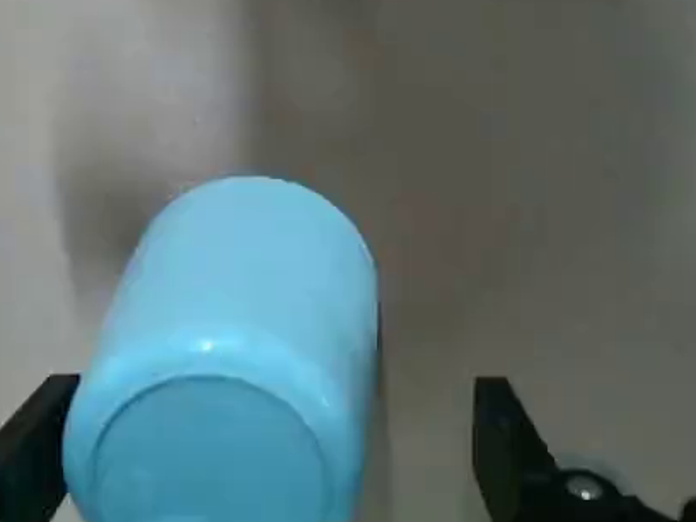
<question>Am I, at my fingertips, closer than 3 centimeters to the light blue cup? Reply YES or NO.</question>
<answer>NO</answer>
